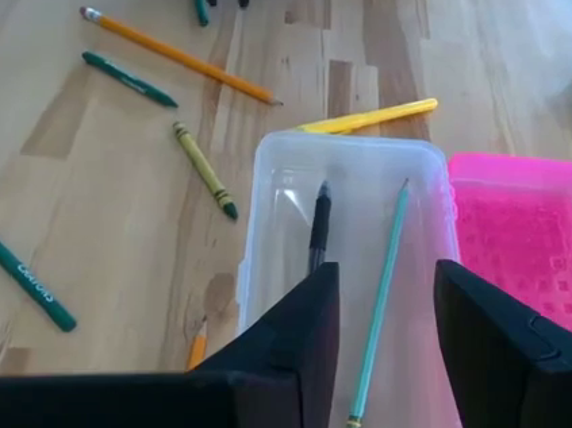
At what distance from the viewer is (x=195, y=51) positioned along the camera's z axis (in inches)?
14.71

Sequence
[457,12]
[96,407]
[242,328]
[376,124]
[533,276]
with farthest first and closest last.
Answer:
[457,12] → [376,124] → [533,276] → [242,328] → [96,407]

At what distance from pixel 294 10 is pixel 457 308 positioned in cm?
38.9

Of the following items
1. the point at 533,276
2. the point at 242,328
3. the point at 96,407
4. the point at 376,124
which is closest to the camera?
the point at 96,407

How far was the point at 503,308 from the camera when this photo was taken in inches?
2.81

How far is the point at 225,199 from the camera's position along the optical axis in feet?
1.006

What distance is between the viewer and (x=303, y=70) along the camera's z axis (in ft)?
1.224

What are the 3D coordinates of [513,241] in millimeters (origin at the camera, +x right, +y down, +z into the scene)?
(170, 20, 308)

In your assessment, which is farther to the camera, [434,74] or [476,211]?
[434,74]

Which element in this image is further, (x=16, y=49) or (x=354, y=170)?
(x=16, y=49)

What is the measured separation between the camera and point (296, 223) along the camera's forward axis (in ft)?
1.007

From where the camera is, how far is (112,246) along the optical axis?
0.958 feet

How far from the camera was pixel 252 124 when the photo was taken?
1.125ft

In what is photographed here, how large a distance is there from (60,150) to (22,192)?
37 millimetres

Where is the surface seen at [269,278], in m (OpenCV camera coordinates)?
(-0.009, 0.042, 0.288)

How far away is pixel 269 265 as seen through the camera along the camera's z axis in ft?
0.959

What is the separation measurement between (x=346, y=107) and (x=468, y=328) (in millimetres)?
304

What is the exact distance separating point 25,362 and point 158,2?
0.302 meters

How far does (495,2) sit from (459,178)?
254mm

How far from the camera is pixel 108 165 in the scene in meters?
0.318

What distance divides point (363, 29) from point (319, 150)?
0.171 m

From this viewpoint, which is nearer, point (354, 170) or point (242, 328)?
point (242, 328)

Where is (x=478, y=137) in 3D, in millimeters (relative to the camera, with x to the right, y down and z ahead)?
(164, -66, 354)
